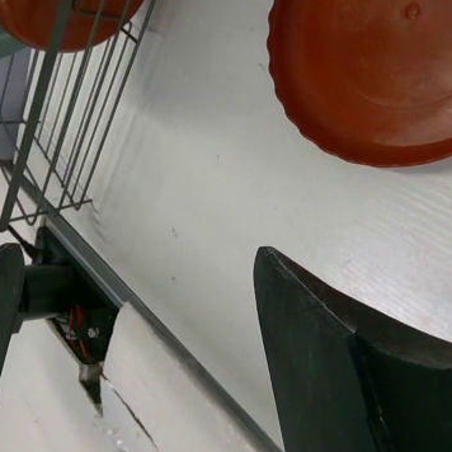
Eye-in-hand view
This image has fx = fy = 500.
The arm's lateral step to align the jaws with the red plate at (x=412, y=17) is 6 inches to the right.
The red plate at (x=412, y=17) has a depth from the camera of 11 inches.
